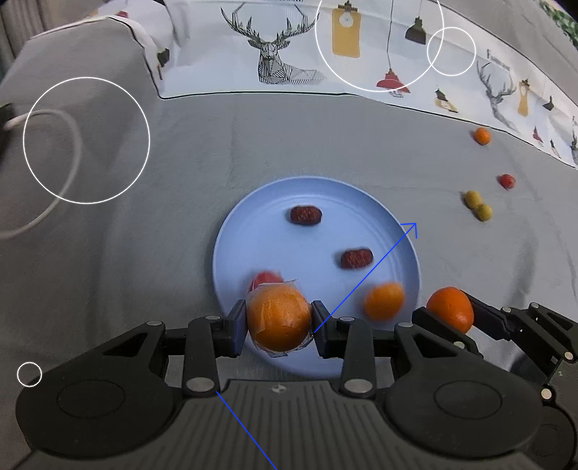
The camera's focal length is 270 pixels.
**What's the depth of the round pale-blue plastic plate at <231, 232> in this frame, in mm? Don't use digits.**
two hundred forty-eight millimetres

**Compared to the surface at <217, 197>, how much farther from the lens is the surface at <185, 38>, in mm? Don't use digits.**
seventy-five millimetres

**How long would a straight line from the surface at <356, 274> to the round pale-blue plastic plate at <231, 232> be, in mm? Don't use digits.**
one hundred twenty-six millimetres

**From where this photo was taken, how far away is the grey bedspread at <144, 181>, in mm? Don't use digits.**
two hundred eighty-nine millimetres

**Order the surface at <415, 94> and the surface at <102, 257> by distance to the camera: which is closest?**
the surface at <102, 257>

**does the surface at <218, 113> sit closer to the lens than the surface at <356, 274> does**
no

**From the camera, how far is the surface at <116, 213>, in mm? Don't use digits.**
two hundred fifty-eight millimetres

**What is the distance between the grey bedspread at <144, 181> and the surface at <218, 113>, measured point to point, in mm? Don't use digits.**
one hundred fifty-five millimetres

